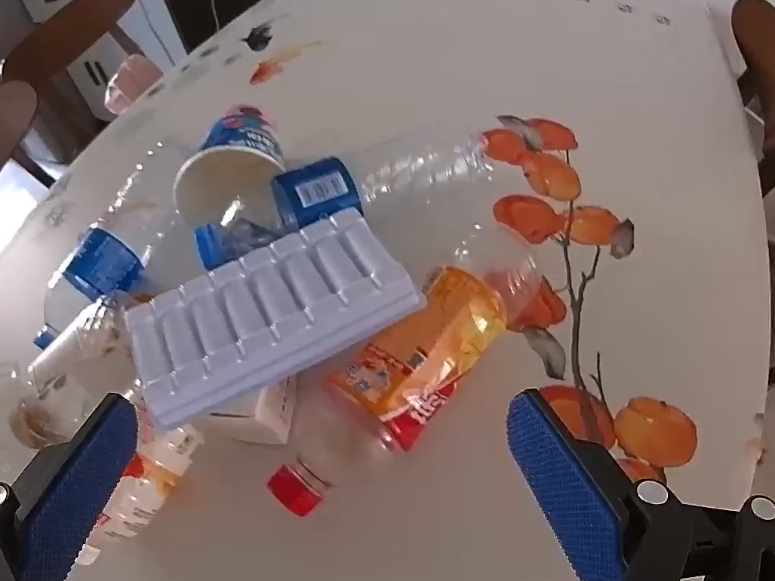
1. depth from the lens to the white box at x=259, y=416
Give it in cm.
24.9 cm.
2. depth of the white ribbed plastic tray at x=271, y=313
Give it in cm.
25.9 cm.
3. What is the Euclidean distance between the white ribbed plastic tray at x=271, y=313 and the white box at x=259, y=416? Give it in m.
0.059 m.
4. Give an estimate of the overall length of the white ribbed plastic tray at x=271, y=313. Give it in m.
0.162 m.
